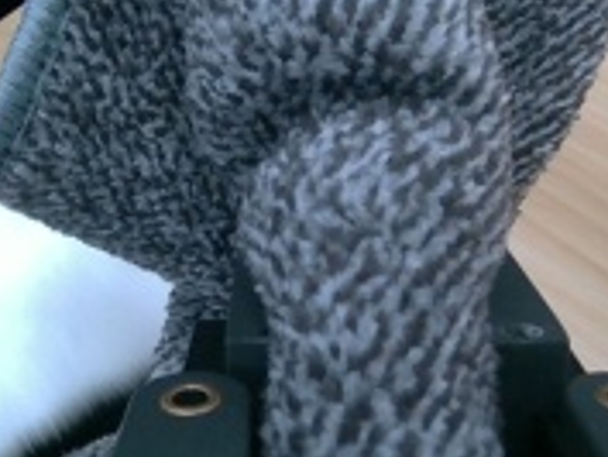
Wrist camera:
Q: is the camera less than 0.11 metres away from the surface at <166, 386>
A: yes
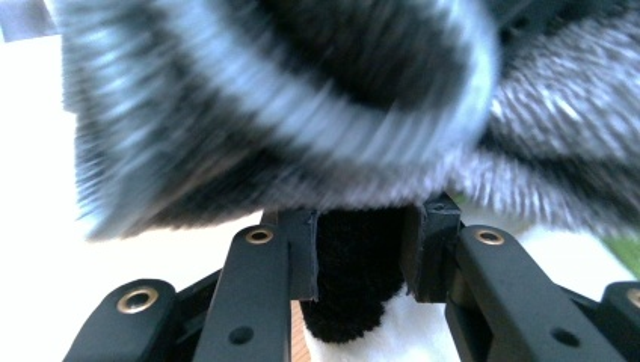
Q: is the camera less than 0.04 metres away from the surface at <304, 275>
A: no
